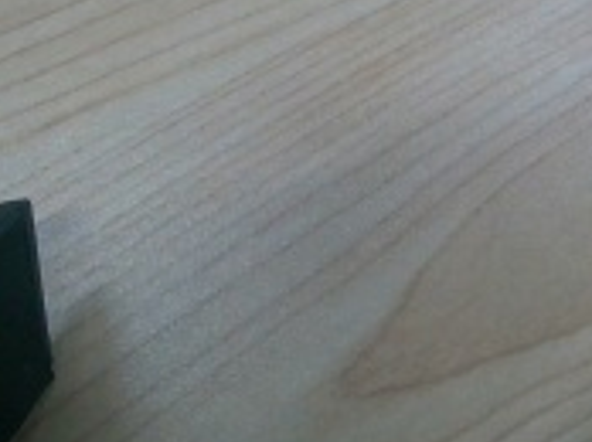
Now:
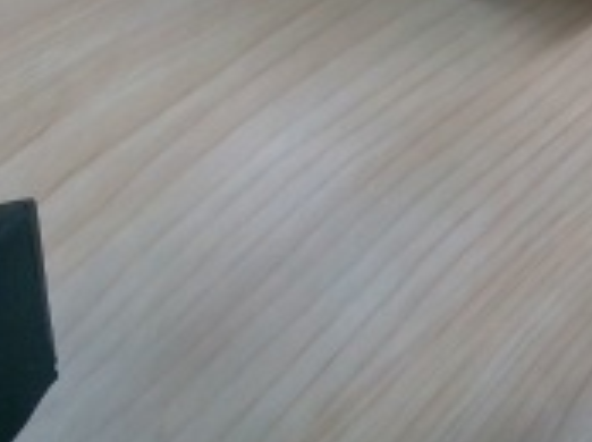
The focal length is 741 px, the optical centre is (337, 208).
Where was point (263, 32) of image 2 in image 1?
out of view
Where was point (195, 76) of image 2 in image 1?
out of view
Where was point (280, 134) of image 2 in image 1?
out of view
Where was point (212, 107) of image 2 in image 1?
out of view
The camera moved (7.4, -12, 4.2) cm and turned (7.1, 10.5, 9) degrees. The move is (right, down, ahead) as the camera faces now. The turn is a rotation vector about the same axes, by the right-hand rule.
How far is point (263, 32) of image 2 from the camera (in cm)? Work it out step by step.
Match in image 1: out of view, so can't triangulate
Depth ≈ 18.2 cm
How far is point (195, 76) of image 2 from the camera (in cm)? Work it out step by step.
Match in image 1: out of view, so can't triangulate
Depth ≈ 17.3 cm
